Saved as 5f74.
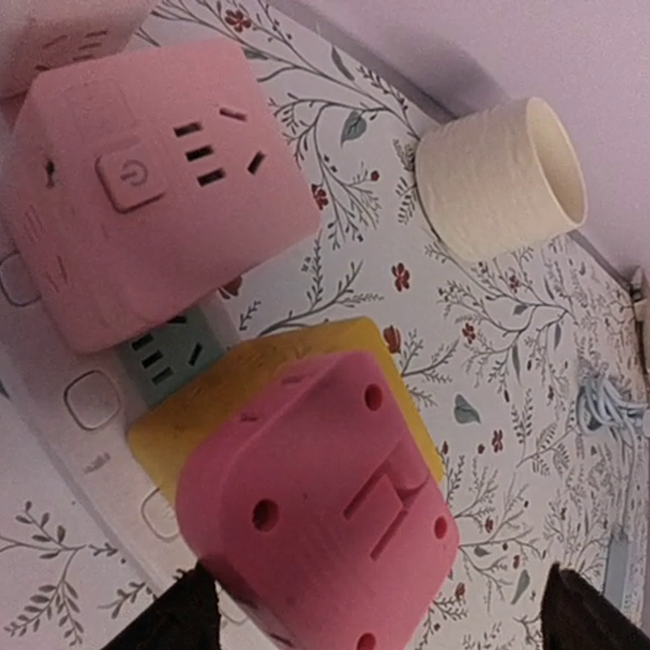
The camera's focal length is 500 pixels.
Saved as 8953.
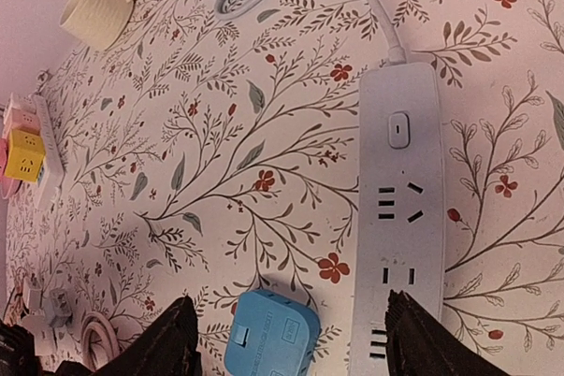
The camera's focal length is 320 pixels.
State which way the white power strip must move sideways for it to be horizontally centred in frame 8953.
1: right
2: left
2
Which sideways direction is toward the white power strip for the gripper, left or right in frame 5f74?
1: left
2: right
1
